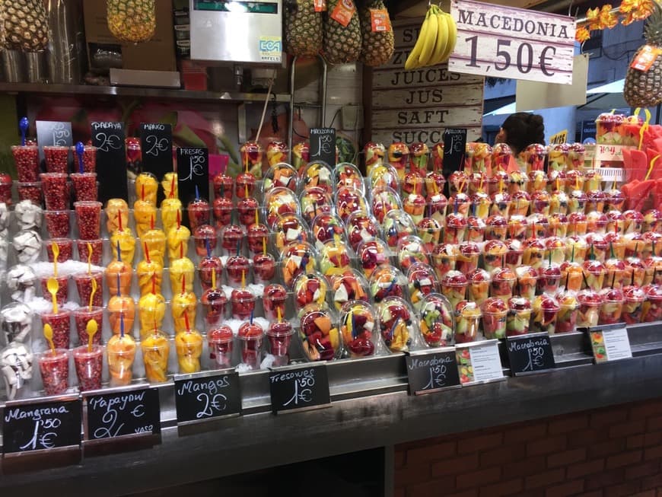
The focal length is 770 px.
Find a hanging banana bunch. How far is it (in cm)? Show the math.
Pixel: (433, 39)
Opposite edges: (415, 68), (447, 13)
Size in the image = √((447 - 415)² + (68 - 13)²) = 64 px
Physical size ≈ 23.8 cm
Depth = focal length · physical size / size in the image = 770 · 23.8 / 64 = 286.3 cm
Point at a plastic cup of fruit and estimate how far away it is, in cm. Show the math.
Pixel: (155, 356)
Opposite edges: (155, 331), (156, 382)
Size in the image = √((156 - 155)² + (382 - 331)²) = 51 px
Physical size ≈ 12.7 cm
Depth = focal length · physical size / size in the image = 770 · 12.7 / 51 = 191.7 cm
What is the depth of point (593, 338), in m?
2.201
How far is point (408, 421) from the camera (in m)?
1.908
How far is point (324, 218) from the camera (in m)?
2.329
